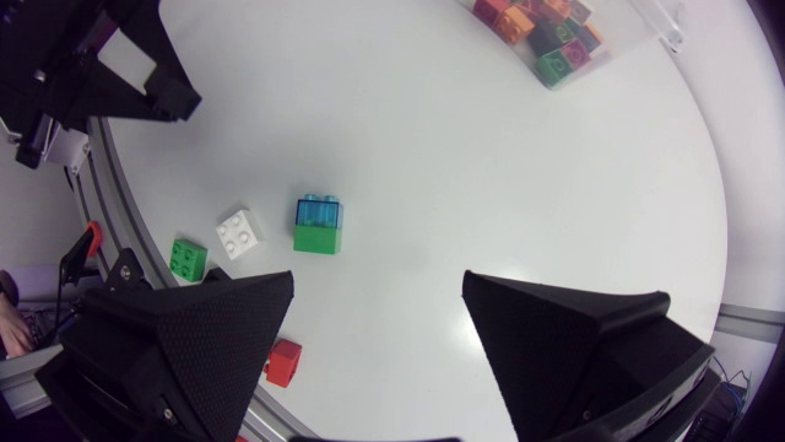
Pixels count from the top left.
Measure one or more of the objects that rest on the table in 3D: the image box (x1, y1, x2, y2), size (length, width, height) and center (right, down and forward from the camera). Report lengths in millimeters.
1. white toy brick: [216, 209, 264, 260]; [36, 32, 22]; [-128, 13, 214] mm

